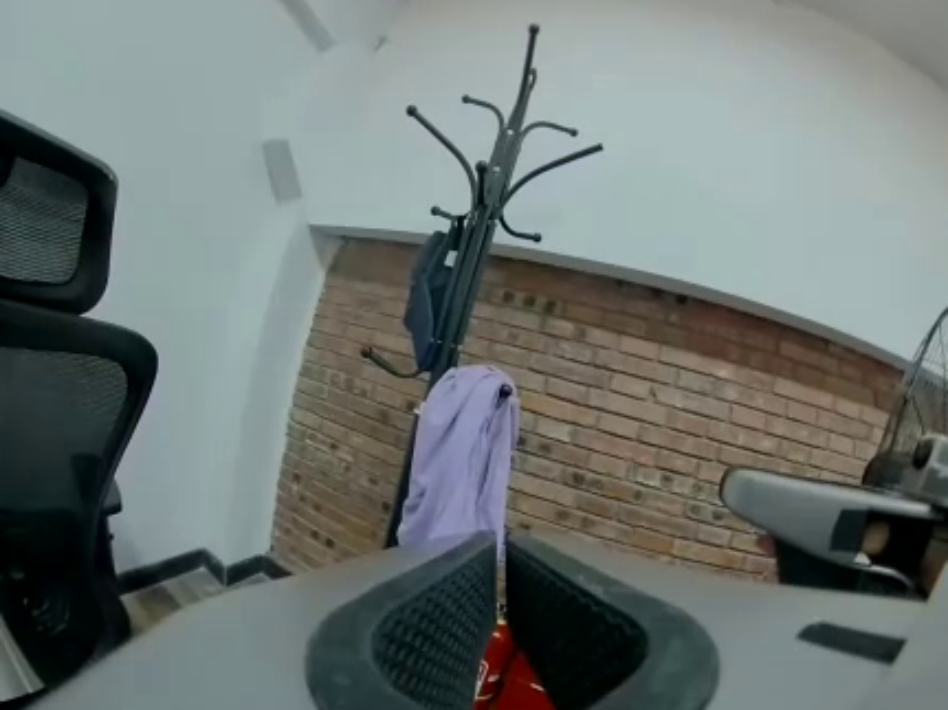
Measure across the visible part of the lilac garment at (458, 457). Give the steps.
Actual span ≈ 15.1 cm
Edges: (414, 451), (510, 464)
Span in the image = √((510 − 414)² + (464 − 451)²) = 97 px
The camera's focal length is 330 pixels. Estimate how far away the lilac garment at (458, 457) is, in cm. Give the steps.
Depth = focal length × actual span / span in the image = 330 × 15.1 / 97 = 51.4 cm
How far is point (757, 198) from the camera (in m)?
0.712
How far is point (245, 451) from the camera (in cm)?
100.0
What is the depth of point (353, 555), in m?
1.044
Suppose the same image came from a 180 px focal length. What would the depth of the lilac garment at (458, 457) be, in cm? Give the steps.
Depth = focal length × actual span / span in the image = 180 × 15.1 / 97 = 28.0 cm
